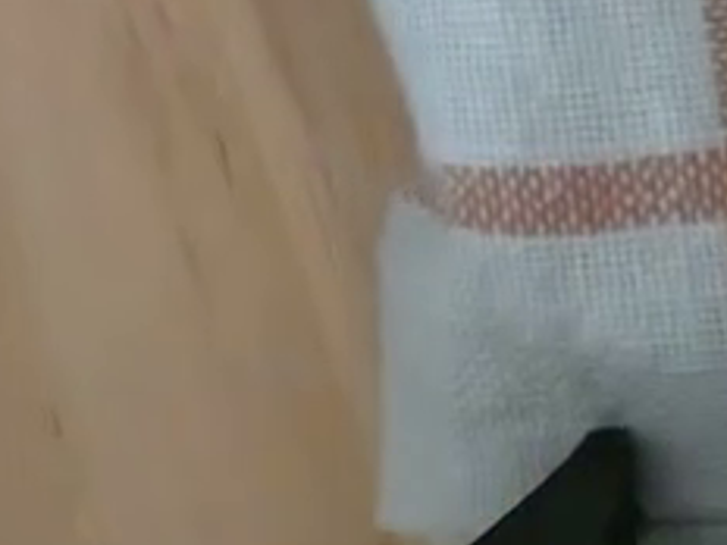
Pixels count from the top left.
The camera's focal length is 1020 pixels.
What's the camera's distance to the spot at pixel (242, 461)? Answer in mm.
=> 136
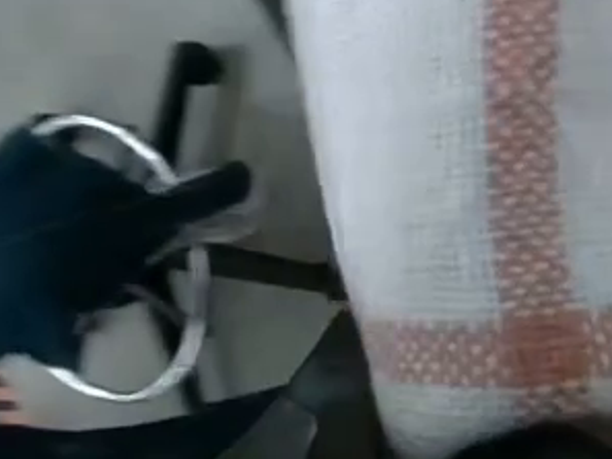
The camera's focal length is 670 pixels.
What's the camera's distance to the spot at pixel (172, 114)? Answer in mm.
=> 1120
